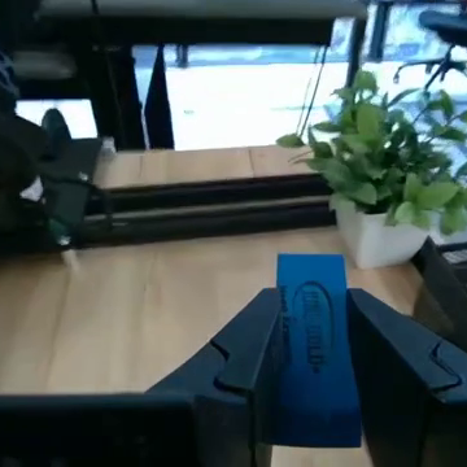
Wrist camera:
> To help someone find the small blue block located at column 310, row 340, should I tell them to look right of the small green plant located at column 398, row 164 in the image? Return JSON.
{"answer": "no"}
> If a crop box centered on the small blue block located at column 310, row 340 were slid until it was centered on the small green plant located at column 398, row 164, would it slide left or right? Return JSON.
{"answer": "right"}
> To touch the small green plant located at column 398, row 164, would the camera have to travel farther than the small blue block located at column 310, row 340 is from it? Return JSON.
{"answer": "yes"}
